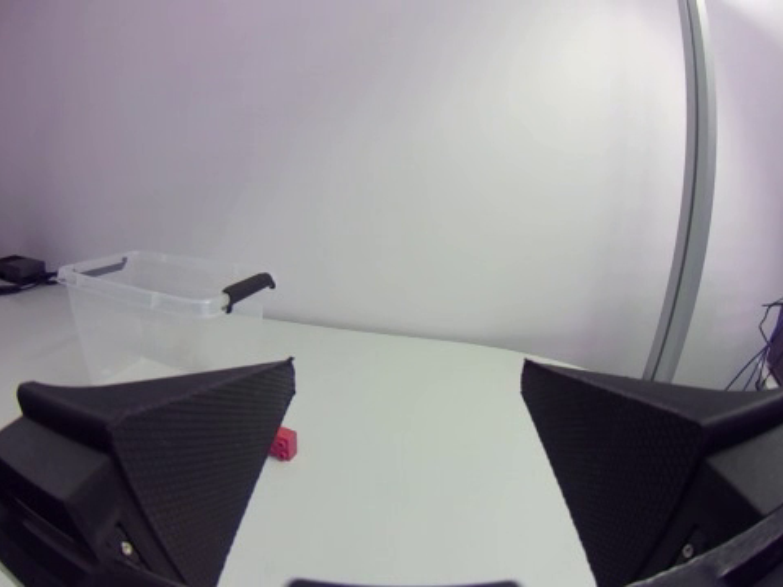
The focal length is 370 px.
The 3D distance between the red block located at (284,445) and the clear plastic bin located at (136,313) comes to 22 cm.
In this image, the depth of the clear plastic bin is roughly 32 cm.
